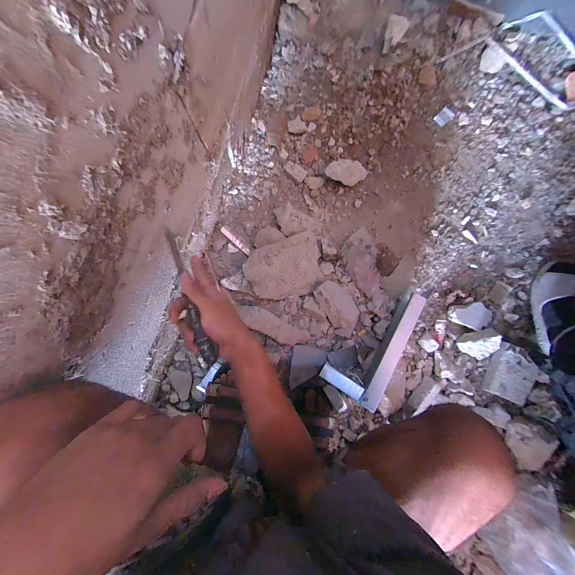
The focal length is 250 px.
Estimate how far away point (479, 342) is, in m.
0.614
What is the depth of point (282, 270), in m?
0.614
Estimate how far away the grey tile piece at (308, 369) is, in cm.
63.0
